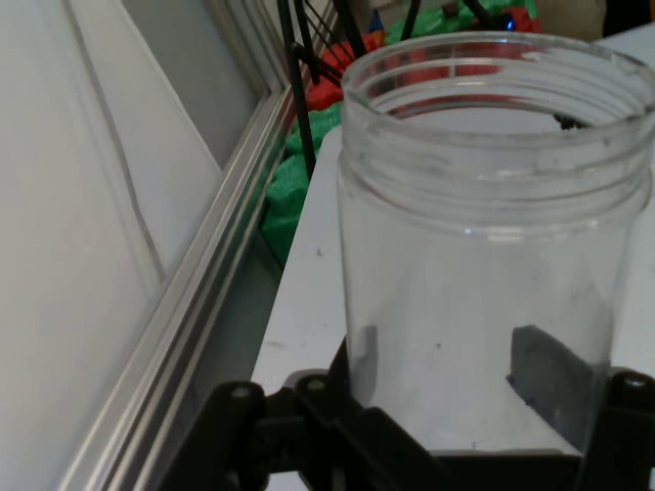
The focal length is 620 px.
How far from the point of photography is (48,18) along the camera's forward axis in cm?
71.5

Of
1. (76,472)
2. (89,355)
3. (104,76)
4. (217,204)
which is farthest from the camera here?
(217,204)

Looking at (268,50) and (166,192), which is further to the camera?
(268,50)

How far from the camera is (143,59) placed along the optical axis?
2.841ft

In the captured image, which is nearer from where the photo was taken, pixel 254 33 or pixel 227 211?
pixel 227 211

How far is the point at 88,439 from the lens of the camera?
0.592 m

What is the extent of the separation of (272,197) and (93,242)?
295mm

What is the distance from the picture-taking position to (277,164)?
1015mm

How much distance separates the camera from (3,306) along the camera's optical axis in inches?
22.96

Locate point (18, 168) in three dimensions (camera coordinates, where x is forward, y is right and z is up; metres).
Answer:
(0.635, -0.314, 0.079)

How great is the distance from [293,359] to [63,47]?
46.8 centimetres

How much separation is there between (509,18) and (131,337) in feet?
2.600

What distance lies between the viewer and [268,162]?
99.1 centimetres

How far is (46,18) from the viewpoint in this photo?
712mm

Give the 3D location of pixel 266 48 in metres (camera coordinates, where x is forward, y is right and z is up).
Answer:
(1.143, -0.112, 0.364)

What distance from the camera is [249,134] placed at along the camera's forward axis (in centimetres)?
104.0

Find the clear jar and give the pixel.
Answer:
(491, 246)

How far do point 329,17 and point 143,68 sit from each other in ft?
2.579
